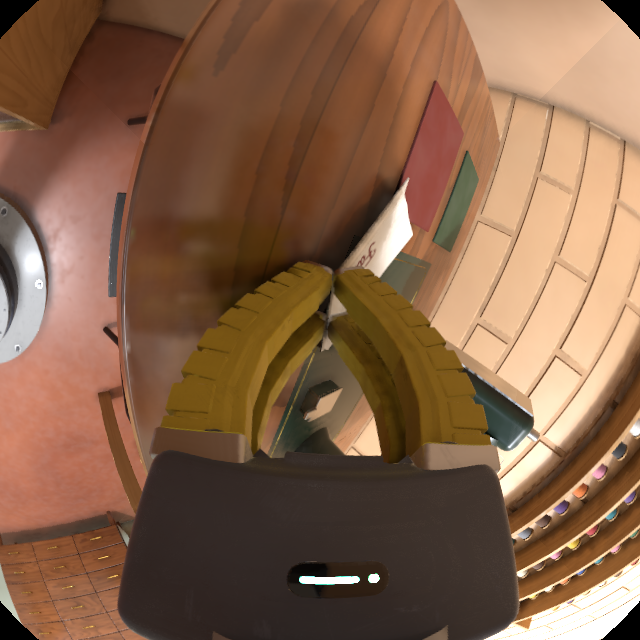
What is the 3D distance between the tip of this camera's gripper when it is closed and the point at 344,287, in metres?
0.026

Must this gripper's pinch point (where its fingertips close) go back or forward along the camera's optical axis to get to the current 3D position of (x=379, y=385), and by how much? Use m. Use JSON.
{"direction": "back", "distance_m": 0.034}

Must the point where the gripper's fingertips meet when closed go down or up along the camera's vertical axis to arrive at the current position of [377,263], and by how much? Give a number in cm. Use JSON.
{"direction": "up", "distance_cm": 3.4}

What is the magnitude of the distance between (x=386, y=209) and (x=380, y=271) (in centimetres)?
7.0

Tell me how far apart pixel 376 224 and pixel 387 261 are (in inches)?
2.50

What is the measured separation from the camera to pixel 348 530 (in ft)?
0.126

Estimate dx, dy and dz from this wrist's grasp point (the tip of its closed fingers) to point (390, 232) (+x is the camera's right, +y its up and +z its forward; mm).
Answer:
(48, 55, 36)

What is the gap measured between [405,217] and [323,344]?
4.79 inches

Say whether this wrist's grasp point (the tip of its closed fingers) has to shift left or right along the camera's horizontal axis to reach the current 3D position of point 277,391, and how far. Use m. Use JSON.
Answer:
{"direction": "left", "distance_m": 0.025}

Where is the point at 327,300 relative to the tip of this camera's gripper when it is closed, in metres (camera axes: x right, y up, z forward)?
(0.000, 0.002, 0.031)

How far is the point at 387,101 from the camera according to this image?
0.110 m

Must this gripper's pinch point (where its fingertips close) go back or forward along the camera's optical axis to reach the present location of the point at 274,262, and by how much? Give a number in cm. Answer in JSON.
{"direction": "back", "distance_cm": 2.0}

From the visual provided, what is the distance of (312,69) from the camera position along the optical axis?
0.074 m

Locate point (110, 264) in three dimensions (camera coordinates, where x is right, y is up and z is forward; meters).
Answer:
(-0.535, 0.142, 0.492)

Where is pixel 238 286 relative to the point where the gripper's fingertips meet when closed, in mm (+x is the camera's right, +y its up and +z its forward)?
(-45, 5, -28)

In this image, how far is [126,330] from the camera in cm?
8.6

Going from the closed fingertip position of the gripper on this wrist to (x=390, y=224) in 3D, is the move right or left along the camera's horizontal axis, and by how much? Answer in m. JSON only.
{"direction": "right", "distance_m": 0.046}

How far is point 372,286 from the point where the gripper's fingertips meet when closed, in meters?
0.035

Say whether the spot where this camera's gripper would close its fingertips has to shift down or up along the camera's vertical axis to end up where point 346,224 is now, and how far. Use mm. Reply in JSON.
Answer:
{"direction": "up", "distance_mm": 47}

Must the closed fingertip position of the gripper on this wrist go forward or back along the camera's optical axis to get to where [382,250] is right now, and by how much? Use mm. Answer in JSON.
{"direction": "forward", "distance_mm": 46}
